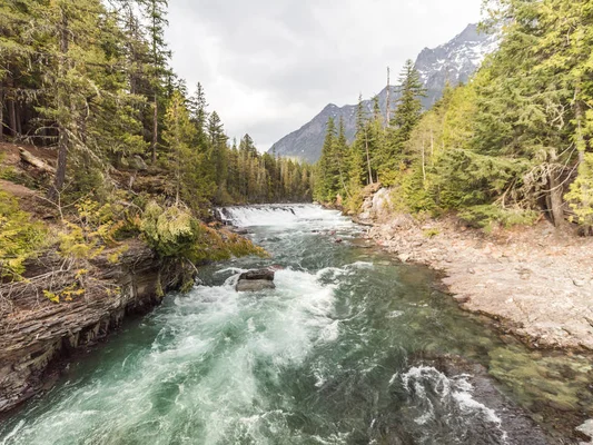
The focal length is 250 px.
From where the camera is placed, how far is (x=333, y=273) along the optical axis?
51.9ft

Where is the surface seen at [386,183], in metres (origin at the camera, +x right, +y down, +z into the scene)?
(12.82, -5.67, 36.48)

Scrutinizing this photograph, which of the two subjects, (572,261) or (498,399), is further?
(572,261)

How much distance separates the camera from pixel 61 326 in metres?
6.14

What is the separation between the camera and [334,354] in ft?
26.7

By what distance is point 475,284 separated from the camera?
11869 mm

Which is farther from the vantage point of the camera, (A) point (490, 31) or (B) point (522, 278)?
(A) point (490, 31)

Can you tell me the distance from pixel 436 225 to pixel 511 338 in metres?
15.4

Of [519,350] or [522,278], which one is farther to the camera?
[522,278]

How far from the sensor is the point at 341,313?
10816 mm

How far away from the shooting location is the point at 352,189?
157 feet

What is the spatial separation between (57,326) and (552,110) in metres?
20.4

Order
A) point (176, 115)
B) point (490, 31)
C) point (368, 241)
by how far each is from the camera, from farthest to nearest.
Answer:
point (368, 241), point (176, 115), point (490, 31)

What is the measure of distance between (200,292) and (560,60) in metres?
19.3

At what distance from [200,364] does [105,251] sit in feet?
15.4

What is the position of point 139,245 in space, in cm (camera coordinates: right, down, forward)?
(-592, 86, 926)

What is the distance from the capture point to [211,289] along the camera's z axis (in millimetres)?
12675

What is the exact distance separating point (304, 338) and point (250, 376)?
8.13ft

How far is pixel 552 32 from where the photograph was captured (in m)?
11.0

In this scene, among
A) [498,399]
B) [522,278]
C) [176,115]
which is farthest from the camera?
[176,115]

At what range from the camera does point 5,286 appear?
5337 millimetres

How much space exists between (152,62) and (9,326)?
81.6ft

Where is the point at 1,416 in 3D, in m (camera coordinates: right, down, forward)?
(-6.46, 4.25, 5.28)
